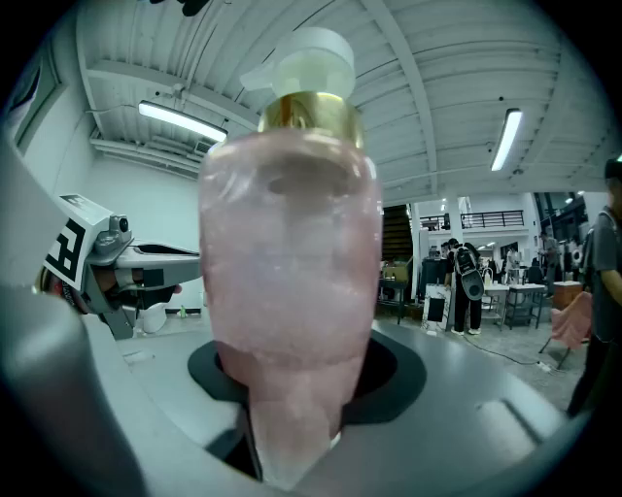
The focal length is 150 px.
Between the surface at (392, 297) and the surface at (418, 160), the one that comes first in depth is the surface at (418, 160).
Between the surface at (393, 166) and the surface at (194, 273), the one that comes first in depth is the surface at (194, 273).
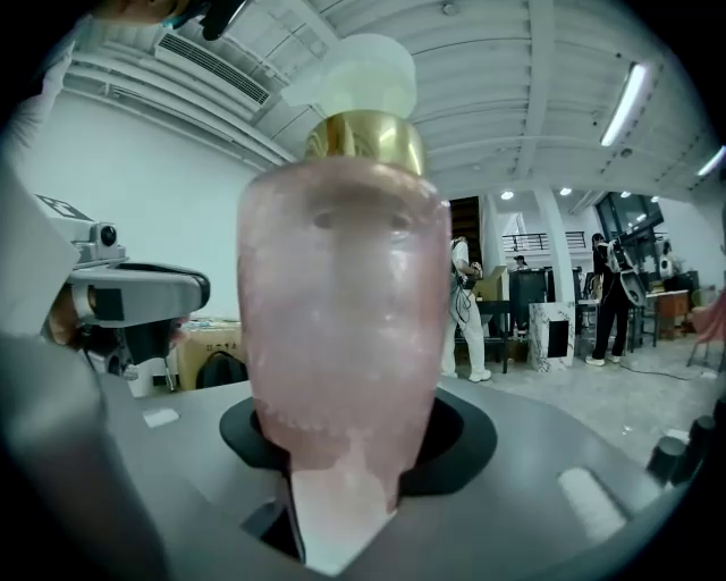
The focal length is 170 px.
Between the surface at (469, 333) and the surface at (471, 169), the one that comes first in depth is the surface at (469, 333).
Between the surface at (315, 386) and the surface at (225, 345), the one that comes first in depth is the surface at (315, 386).
